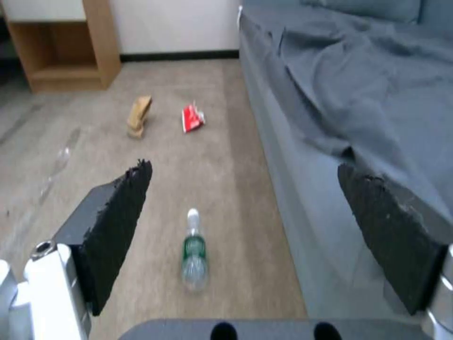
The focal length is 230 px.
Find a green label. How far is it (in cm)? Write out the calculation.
Position in the image: (194, 246)
Endpoints: (183, 248), (204, 246)
Apparent span = √((204 - 183)² + (248 - 246)²) = 21 px
Actual span ≈ 5.1 cm
Distance = focal length × actual span / apparent span = 230 × 5.1 / 21 = 55.9 cm
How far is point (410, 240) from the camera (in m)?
0.078
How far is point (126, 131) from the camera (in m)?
1.032
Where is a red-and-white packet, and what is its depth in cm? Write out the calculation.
Position in the image: (192, 117)
Endpoints: (182, 121), (202, 112)
Apparent span = √((202 - 182)² + (121 - 112)²) = 22 px
Actual span ≈ 10.0 cm
Distance = focal length × actual span / apparent span = 230 × 10.0 / 22 = 104.5 cm
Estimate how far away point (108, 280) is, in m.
0.075
